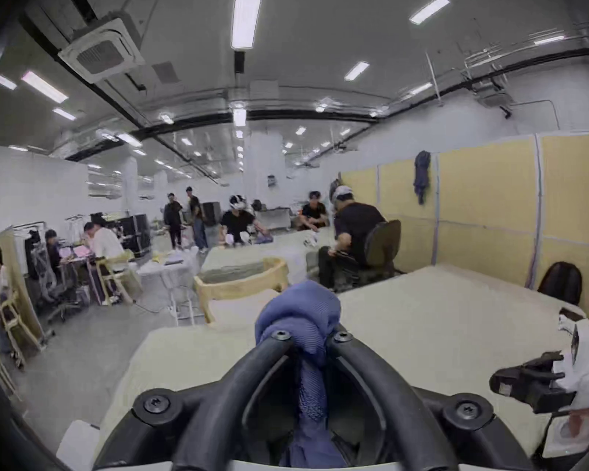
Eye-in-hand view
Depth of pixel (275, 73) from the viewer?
548 cm
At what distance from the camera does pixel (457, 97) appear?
409 cm
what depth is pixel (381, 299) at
101 cm
